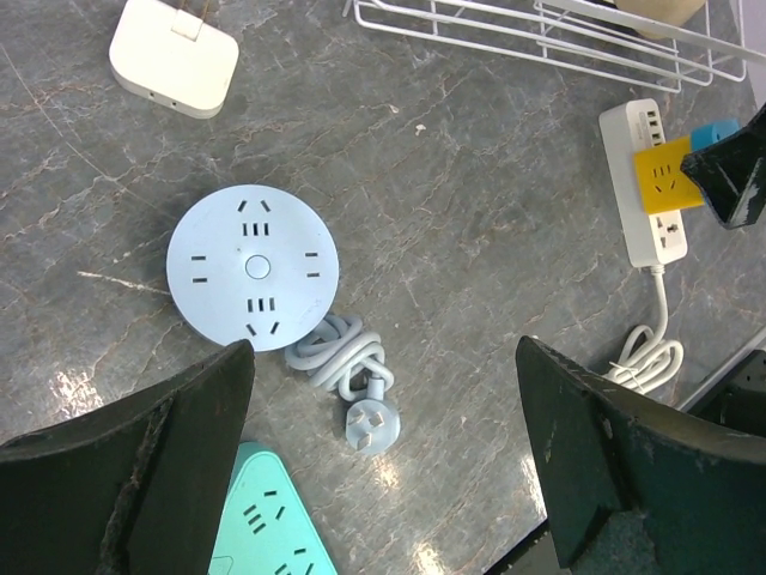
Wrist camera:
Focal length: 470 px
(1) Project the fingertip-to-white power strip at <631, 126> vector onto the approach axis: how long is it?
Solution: about 0.313 m
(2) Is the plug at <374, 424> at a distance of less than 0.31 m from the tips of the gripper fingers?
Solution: yes
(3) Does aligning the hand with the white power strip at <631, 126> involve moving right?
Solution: yes
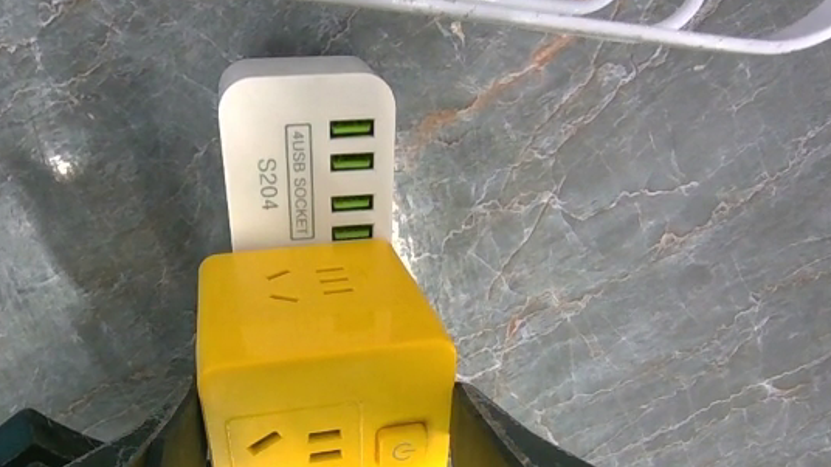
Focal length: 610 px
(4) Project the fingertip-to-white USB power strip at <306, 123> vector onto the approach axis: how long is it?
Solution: about 0.071 m
